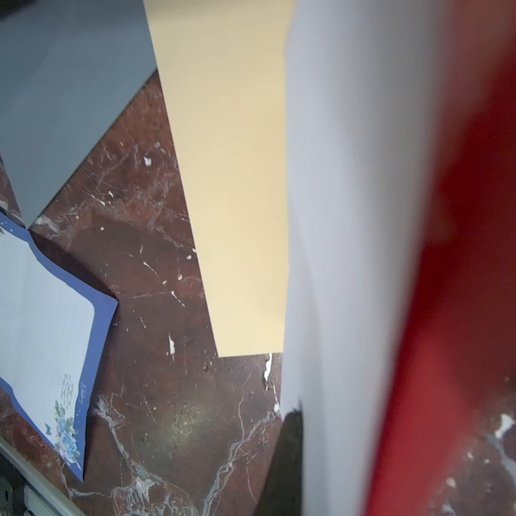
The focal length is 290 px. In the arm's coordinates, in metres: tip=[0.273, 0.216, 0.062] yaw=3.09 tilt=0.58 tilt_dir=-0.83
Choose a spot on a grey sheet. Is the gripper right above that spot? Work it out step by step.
Grey sheet: pixel (56, 69)
Going straight down, the gripper lands at: (347, 364)
Gap right in the picture ~ -0.224 m
Gap up in the picture ~ 0.173 m
Picture right, in the arm's axes = (cos(yaw), sin(yaw)) = (cos(3.09), sin(3.09)) = (-0.999, 0.052)
Picture up, in the arm's axes = (-sin(yaw), cos(yaw)) = (-0.052, -0.999)
Move = gap right * picture right + gap up * picture up = -0.224 * (-0.999, 0.052) + 0.173 * (-0.052, -0.999) = (0.215, -0.184) m
Target = tip + move = (0.273, 0.216) + (0.215, -0.184) = (0.488, 0.032) m
Length of the move = sqrt(0.215**2 + (-0.184)**2) = 0.283 m
Lined up (within 0.02 m)? 0.283 >= 0.02, so no
